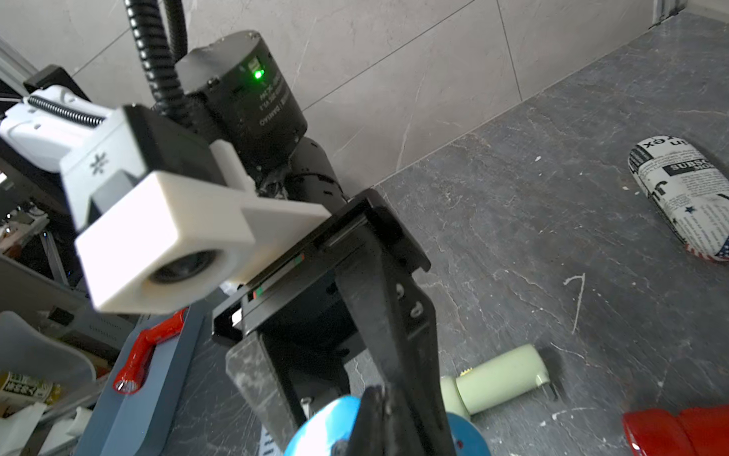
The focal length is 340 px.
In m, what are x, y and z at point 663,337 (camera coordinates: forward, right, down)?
(0.298, 0.278, 0.094)

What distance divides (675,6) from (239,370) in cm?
82.5

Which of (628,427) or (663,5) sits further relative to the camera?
(663,5)

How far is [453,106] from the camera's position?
66.7cm

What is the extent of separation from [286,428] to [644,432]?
0.904ft

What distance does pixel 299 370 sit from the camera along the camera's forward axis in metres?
0.159

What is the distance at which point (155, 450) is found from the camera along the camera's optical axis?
1.830 feet

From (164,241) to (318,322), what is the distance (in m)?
0.090

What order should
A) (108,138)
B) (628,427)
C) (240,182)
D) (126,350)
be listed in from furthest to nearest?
(126,350)
(628,427)
(240,182)
(108,138)

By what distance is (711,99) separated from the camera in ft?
1.298

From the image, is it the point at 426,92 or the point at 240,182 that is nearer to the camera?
the point at 240,182

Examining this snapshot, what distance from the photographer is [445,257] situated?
489 mm

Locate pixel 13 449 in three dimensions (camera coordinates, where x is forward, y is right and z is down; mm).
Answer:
(733, -686, 404)

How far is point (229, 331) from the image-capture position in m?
0.170

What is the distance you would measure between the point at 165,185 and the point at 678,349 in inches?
15.87

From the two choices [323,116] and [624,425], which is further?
[323,116]

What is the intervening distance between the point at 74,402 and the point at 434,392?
0.919 meters

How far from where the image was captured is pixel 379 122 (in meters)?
0.676

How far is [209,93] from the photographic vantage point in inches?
6.50

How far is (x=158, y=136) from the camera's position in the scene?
10.0 cm

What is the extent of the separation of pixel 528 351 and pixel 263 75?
32.1 cm

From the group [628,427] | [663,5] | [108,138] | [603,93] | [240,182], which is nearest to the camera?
[108,138]

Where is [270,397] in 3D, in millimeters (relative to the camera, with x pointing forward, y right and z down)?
(138, -36, 61)
